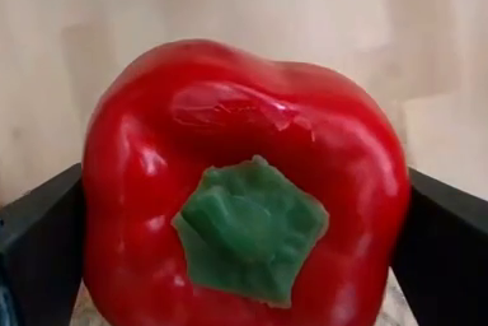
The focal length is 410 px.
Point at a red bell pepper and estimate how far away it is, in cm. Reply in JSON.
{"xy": [244, 195], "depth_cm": 8.1}
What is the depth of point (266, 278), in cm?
8.2
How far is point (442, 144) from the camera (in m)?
0.345
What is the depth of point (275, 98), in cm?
7.9
